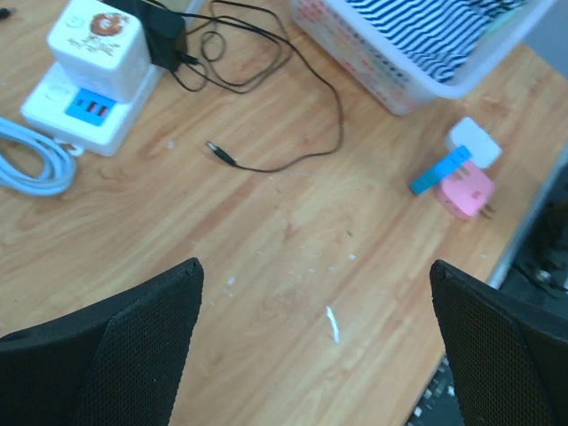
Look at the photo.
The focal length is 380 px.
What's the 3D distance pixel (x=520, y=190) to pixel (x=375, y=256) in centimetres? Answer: 23.6cm
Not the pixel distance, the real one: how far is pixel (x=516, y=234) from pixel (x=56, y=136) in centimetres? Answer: 51.3cm
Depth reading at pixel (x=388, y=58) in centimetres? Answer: 36.7cm
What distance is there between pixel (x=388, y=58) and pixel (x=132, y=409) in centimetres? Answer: 36.3cm
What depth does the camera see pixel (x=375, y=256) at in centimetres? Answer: 40.4cm
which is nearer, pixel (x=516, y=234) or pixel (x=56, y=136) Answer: pixel (x=56, y=136)
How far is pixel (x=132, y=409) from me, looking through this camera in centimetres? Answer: 9.7cm
